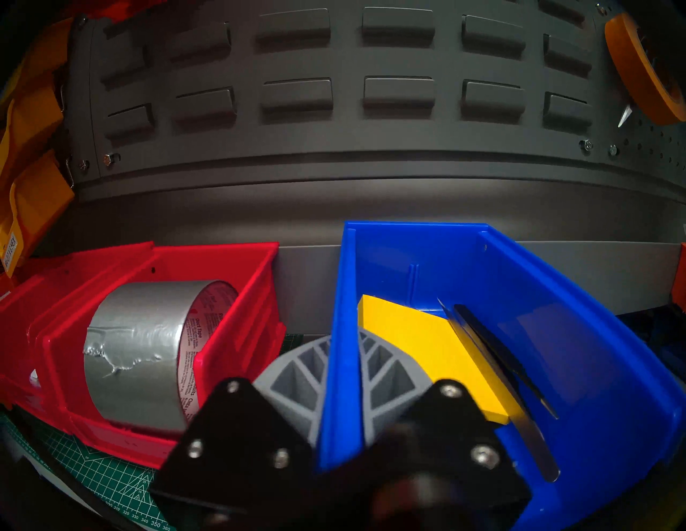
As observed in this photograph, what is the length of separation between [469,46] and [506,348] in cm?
21.8

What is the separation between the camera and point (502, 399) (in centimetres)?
14.5

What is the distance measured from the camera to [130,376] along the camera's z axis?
8.9 centimetres

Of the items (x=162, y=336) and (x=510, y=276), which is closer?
(x=162, y=336)

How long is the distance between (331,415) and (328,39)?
222 mm

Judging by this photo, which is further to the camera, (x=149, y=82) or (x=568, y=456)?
(x=149, y=82)

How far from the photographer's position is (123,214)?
26.5 centimetres

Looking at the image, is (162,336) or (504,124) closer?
(162,336)

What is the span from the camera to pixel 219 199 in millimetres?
272

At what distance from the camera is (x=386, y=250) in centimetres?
23.4

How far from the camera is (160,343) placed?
0.093 metres

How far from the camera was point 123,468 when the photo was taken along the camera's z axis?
0.551ft

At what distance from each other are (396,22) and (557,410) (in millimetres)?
262

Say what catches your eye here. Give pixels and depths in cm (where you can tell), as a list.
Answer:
- blue bin (556, 296): 12.8 cm
- yellow card (415, 333)

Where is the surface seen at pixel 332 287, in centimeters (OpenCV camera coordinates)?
(-0.7, 1.7, 21.1)

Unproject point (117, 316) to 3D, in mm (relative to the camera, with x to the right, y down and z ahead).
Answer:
(-98, 22, 100)

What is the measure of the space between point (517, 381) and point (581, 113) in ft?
0.720

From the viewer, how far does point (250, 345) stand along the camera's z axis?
0.468ft
